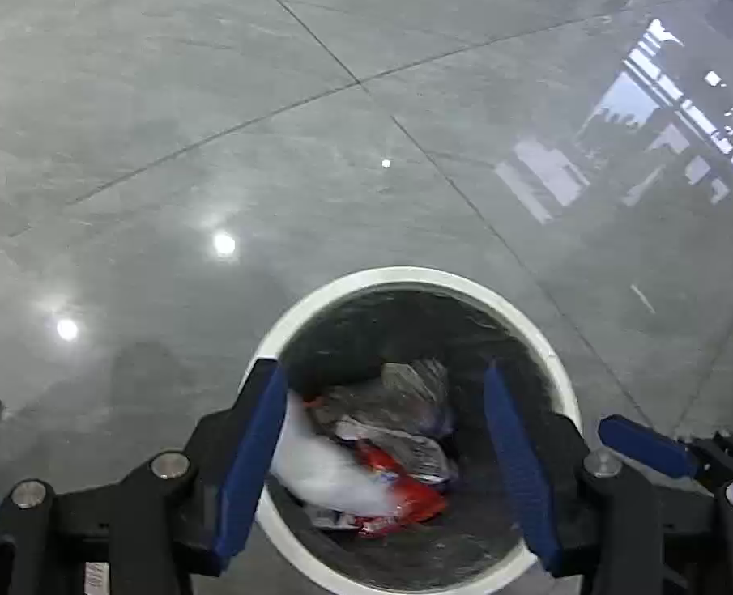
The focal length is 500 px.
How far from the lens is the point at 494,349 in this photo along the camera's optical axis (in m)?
0.395

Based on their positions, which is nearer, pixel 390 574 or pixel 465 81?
pixel 390 574

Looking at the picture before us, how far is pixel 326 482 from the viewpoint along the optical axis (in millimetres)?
389

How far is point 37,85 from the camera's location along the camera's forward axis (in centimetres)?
66.1

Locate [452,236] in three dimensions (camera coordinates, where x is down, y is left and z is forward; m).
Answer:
(-0.087, -0.124, 0.706)

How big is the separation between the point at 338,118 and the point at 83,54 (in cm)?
49.0

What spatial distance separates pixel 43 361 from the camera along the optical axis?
1.677 ft

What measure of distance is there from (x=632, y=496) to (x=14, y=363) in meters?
0.645

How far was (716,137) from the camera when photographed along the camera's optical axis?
41.61 inches

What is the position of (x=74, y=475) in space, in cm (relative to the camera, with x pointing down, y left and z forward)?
(21.2, 33.1, 47.1)

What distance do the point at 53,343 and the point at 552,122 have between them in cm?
91.9

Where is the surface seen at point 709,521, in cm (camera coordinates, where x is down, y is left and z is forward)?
(4.2, -5.9, 6.6)

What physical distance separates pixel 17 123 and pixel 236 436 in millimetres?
818

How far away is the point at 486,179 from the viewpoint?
2.525 feet

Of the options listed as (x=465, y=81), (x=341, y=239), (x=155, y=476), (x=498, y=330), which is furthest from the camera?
(x=465, y=81)

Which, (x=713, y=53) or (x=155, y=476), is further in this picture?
(x=713, y=53)

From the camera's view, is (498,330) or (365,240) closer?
(498,330)

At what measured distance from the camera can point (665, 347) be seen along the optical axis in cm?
71.3

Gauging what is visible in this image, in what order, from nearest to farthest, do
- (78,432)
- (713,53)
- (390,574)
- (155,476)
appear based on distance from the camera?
(155,476) → (390,574) → (78,432) → (713,53)

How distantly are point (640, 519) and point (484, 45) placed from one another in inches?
42.02

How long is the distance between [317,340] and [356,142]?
46.2 centimetres

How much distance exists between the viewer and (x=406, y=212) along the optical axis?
0.708 m

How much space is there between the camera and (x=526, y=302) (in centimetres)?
68.6
